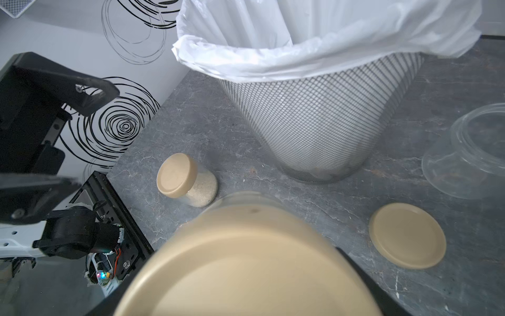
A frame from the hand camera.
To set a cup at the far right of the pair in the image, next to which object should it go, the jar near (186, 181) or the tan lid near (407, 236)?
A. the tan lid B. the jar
A.
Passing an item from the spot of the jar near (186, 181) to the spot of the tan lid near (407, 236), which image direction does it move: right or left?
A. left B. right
B.
